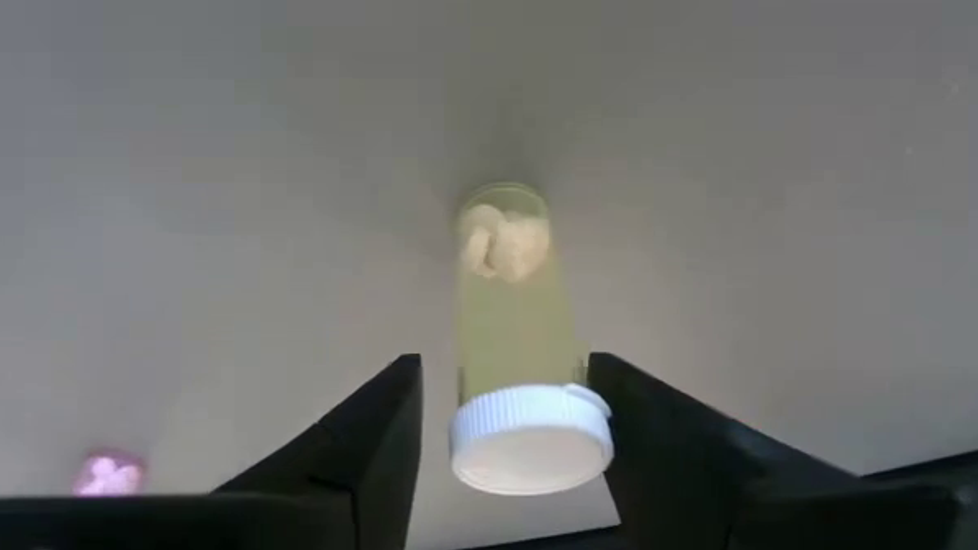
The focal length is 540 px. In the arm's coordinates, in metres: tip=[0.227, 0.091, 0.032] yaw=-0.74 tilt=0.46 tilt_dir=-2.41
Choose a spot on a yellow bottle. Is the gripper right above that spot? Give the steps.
Yellow bottle: at (523, 370)
Spot straight below the gripper: (520, 386)
Error right in the image ≈ -0.001 m
Error up in the image ≈ 0.020 m
Image right, in the arm's axes = (cos(yaw), sin(yaw)) = (cos(-0.74), sin(-0.74)) = (0.738, -0.674)
Image up, in the arm's axes = (-sin(yaw), cos(yaw)) = (0.674, 0.738)
Move = error right × image right + error up × image up = -0.001 × (0.738, -0.674) + 0.020 × (0.674, 0.738) = (0.013, 0.015) m
New position = tip + move = (0.227, 0.091) + (0.013, 0.015) = (0.240, 0.106) m
Distance to move = √(0.013² + 0.015²) = 0.01985 m
Lined up (within 0.02 m)? 0.01985 < 0.02, so yes
